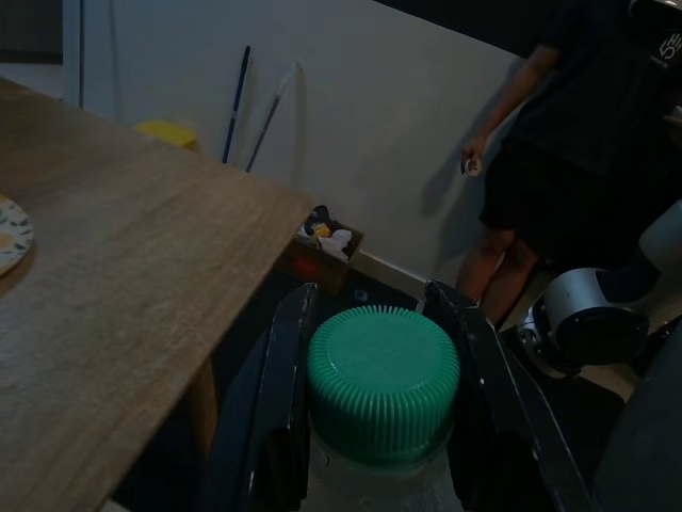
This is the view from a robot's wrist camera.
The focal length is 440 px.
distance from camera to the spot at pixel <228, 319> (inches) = 14
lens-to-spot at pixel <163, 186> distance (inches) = 21
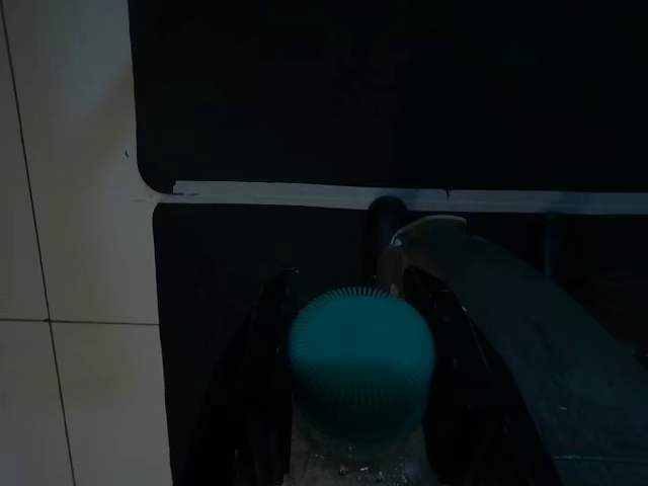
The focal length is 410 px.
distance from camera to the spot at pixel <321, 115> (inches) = 23
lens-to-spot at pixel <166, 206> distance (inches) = 24
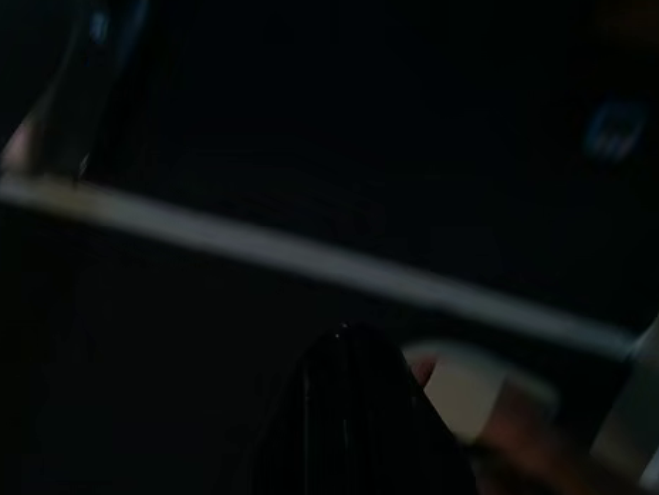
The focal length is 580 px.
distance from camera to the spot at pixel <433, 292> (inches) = 26
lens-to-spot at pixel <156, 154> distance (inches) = 23
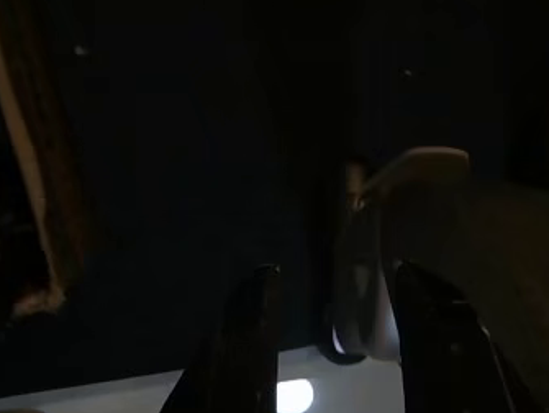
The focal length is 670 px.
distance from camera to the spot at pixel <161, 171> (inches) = 24
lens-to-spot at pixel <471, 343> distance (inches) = 3
